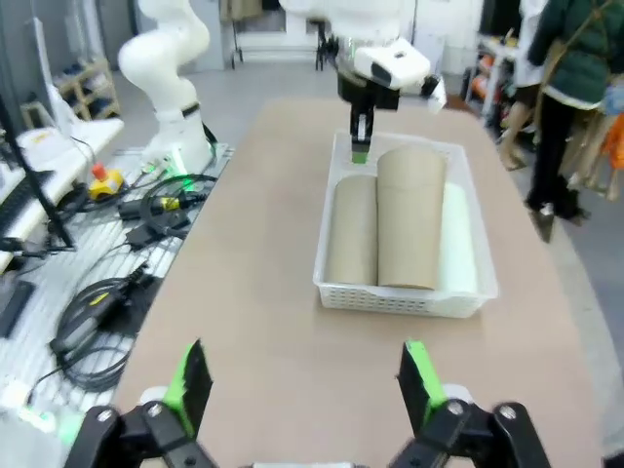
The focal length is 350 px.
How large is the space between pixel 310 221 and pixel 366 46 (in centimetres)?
27.8

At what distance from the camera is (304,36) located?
11.375 ft

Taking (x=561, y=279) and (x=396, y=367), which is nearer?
(x=396, y=367)

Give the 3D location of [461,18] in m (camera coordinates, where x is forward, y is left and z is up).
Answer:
(2.998, -1.597, 2.458)

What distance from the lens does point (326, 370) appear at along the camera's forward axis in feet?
1.249

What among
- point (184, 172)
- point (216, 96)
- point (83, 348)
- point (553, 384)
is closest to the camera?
point (553, 384)

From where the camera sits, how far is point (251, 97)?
9.790ft

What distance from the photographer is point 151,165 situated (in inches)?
32.82

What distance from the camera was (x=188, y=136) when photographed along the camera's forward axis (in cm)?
81.3

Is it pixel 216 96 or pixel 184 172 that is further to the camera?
pixel 216 96

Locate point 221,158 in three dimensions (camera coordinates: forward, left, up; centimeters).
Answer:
(93.2, 24.9, 24.5)

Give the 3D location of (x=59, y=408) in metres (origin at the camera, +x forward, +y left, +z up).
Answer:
(0.447, 0.427, -0.272)

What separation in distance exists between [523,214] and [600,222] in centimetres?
199.4

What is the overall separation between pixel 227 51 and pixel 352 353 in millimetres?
4000

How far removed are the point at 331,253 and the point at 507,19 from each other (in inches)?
157.69

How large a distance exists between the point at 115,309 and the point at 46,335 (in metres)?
0.178

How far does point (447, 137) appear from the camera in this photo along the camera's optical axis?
758mm

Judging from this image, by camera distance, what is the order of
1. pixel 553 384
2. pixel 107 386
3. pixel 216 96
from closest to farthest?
pixel 553 384
pixel 107 386
pixel 216 96

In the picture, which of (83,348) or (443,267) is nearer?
(443,267)

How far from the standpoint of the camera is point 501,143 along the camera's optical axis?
2.204m

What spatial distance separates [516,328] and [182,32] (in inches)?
33.15

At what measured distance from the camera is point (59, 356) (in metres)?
0.482

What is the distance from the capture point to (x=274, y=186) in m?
0.617
